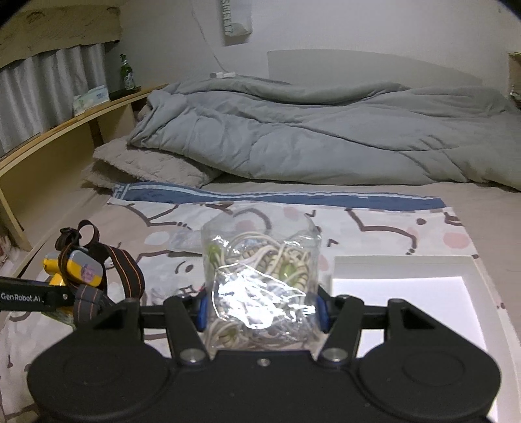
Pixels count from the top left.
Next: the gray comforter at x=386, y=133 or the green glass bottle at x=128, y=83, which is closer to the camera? The gray comforter
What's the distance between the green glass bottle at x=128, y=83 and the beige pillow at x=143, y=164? 748 mm
